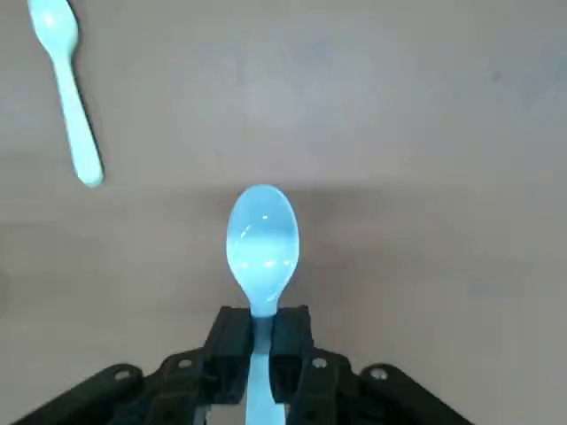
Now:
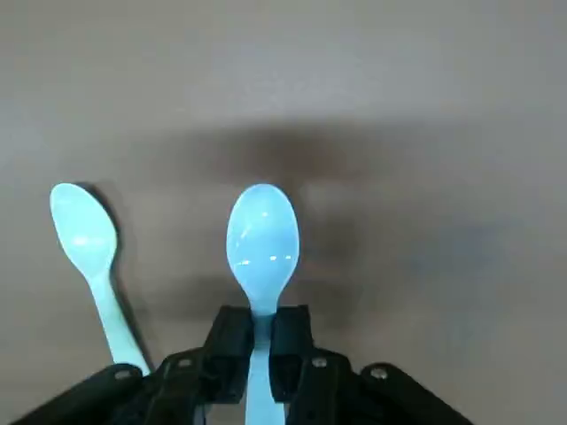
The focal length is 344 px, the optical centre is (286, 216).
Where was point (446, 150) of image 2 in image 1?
out of view
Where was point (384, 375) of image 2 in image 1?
on the gripper
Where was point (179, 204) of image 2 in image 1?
out of view
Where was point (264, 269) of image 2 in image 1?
moved
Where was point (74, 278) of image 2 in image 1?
[36, 53]
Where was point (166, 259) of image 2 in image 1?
[107, 41]
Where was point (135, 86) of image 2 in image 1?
out of view
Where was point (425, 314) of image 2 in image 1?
[289, 93]
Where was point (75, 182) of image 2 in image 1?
out of view
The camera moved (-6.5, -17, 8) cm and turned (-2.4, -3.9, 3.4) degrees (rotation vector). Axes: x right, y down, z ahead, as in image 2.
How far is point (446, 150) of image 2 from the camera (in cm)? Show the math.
Match in image 1: out of view, so can't triangulate
Depth ~ 17.3 cm
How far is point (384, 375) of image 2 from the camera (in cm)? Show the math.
Match in image 1: it moves with the camera, so can't triangulate
Depth ~ 9.7 cm
